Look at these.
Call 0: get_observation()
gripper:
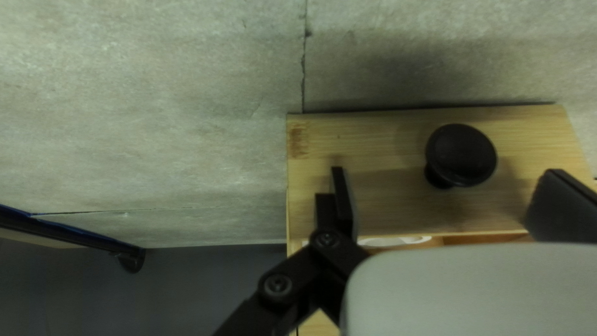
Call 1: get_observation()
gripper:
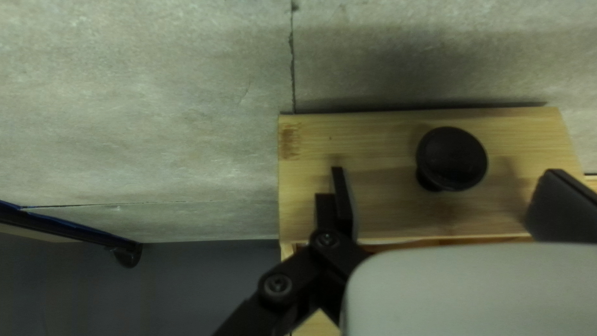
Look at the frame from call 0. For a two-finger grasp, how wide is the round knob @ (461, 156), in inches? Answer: I'd say 1.3 inches.
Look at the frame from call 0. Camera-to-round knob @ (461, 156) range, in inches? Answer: I'd estimate 6.1 inches.
